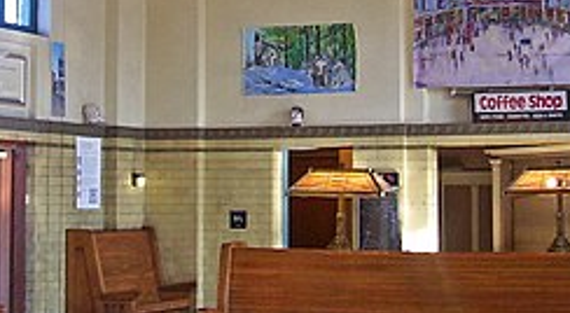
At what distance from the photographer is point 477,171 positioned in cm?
1839

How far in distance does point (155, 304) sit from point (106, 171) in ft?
5.94

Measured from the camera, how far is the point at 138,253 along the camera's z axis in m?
15.7

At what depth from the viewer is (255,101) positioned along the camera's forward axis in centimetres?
1598

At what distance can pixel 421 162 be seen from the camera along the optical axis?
608 inches

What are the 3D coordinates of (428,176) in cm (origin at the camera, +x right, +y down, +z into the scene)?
(168, 23, 1542)

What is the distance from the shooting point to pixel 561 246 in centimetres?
1176

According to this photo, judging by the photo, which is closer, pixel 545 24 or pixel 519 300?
pixel 519 300

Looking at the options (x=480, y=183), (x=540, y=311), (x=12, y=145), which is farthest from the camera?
(x=480, y=183)

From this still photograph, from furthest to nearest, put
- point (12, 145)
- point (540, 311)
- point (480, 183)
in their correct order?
point (480, 183) > point (12, 145) > point (540, 311)

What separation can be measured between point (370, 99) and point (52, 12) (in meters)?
3.85

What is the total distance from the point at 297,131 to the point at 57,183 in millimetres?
2966

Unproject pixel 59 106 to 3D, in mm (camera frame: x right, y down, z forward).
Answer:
(-2555, -569, 14778)

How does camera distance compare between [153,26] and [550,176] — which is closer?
[550,176]

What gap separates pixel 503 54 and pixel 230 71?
10.9 feet

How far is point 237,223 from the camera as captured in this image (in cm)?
1598

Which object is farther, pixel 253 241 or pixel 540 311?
pixel 253 241

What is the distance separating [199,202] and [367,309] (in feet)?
15.9

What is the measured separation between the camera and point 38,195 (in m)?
14.5

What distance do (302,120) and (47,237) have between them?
3.34 m

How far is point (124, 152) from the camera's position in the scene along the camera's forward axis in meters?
15.8

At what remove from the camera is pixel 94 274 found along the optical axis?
48.1 feet

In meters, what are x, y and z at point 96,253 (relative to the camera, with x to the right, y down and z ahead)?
(-2.12, 1.09, 14.73)
